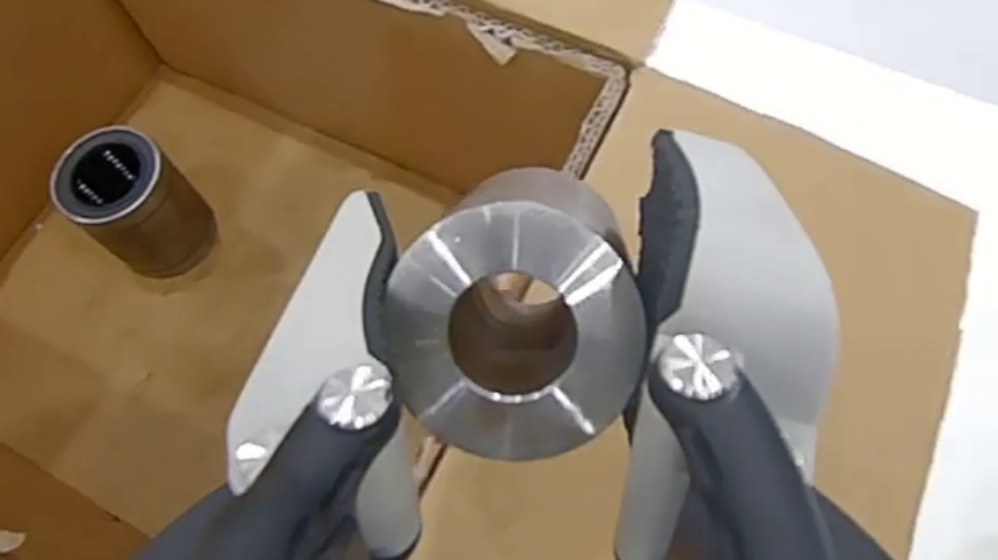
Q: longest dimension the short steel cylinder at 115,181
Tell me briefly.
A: I'd say 81 millimeters.
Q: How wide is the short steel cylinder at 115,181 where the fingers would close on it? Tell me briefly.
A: Best guess: 49 millimeters.
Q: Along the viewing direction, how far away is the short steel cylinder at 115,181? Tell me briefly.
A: I'd say 374 millimeters.
